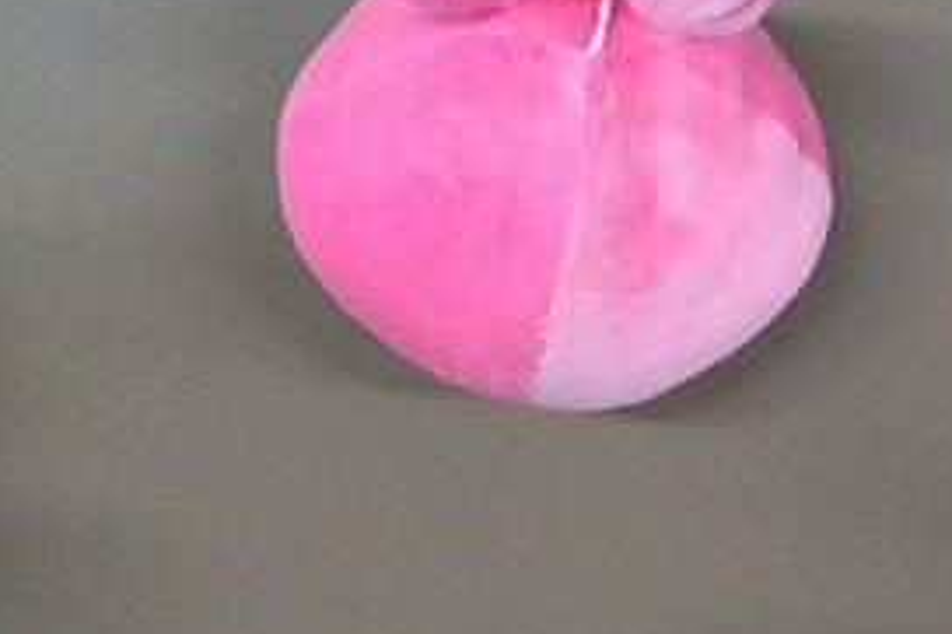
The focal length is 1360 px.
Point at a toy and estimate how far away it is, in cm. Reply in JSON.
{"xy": [558, 187], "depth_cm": 39.2}
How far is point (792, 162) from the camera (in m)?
0.428
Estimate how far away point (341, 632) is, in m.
0.576
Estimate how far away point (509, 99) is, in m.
0.389
